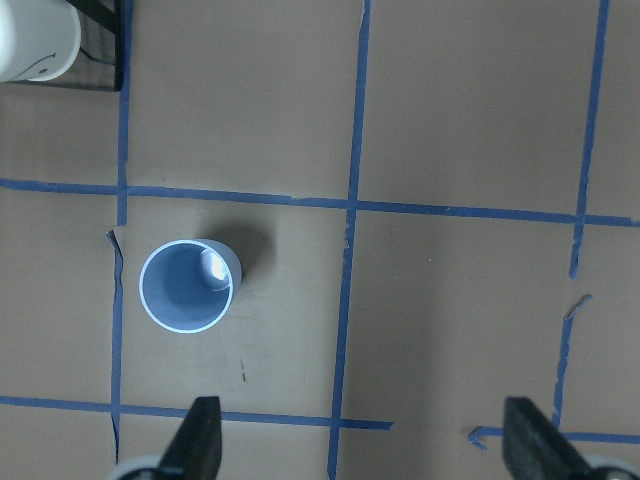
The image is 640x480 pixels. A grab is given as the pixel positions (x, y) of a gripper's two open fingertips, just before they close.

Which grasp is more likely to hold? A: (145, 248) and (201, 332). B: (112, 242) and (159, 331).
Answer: A

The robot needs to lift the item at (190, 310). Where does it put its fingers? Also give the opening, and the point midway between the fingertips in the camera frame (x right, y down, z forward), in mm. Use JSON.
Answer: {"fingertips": [[160, 241], [223, 320]], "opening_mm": 90, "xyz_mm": [-117, 38, 412]}

